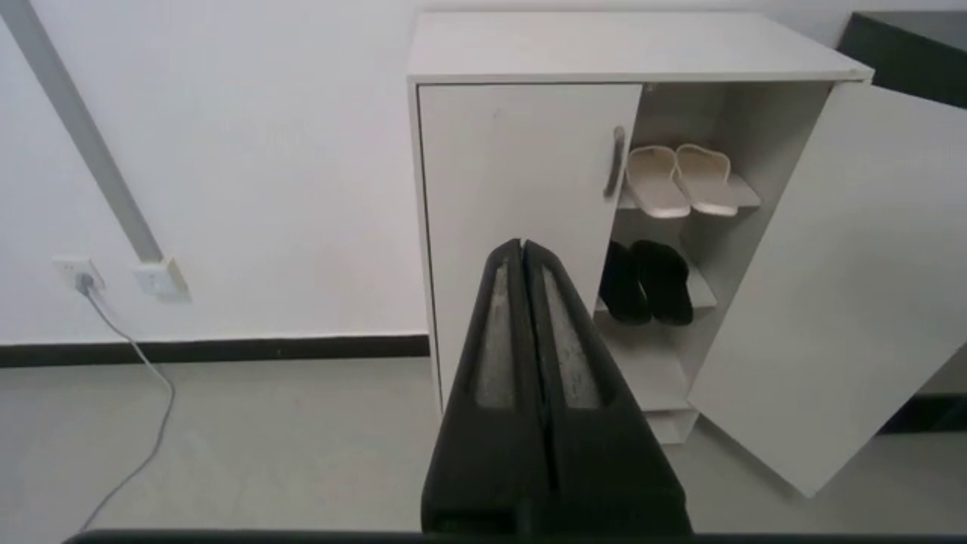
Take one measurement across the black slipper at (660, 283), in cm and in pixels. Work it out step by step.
Physical size ≈ 8.7 cm
Edge pixels: (643, 288), (687, 276)
Size in the image = √((687 − 643)² + (288 − 276)²) = 46 px
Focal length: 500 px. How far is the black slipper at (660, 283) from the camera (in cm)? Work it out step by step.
Distance = focal length × physical size ÷ size in the image = 500 × 8.7 ÷ 46 = 94.6 cm
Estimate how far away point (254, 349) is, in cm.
123.3
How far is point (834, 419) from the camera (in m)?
0.764
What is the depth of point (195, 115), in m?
0.858
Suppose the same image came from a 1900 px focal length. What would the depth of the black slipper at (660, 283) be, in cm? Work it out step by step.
Distance = focal length × physical size ÷ size in the image = 1900 × 8.7 ÷ 46 = 359.3 cm
